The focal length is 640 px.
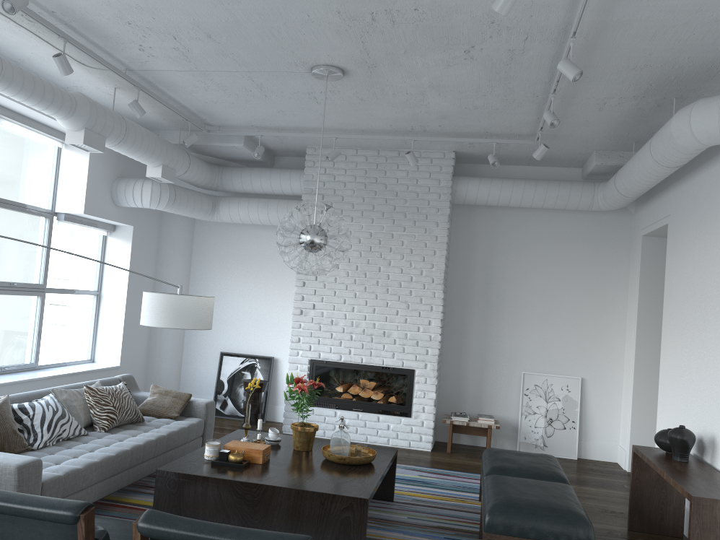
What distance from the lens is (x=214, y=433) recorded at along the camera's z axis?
22.3 feet

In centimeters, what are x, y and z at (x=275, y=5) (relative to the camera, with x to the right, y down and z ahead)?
(-50, -157, 381)

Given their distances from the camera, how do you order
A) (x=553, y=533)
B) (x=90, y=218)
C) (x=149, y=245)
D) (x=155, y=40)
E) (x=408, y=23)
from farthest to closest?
(x=149, y=245), (x=90, y=218), (x=155, y=40), (x=408, y=23), (x=553, y=533)

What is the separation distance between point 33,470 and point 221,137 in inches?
171

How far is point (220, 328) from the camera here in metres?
7.90

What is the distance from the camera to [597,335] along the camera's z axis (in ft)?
23.3

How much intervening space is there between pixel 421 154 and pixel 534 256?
1738 millimetres

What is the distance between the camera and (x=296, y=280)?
23.5 ft

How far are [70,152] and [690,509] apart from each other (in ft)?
19.8

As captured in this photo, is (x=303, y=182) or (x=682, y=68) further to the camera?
(x=303, y=182)

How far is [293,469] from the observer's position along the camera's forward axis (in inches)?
162

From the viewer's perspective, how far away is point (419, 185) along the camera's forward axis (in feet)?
22.9

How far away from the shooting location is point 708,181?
480 centimetres

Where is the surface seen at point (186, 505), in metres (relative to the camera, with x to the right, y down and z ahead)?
(-1.04, 1.41, 3.81)

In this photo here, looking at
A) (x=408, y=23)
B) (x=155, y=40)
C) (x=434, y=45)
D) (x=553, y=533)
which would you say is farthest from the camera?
(x=155, y=40)

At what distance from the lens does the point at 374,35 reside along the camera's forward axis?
4.11 metres

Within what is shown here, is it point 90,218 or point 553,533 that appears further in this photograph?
point 90,218

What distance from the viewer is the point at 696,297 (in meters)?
4.87

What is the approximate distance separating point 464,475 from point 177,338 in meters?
3.93

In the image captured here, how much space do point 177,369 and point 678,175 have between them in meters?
5.89

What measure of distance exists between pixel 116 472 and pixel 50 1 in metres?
3.03

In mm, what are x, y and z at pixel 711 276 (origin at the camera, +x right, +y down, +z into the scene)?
(2512, 44, 4579)
